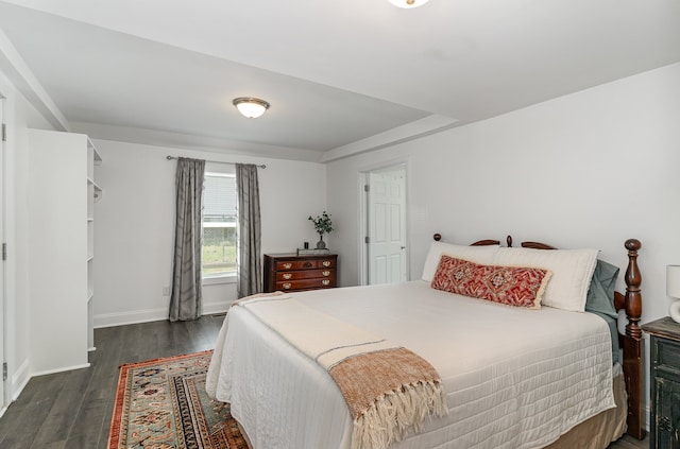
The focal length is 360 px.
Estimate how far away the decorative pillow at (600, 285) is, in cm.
233.0
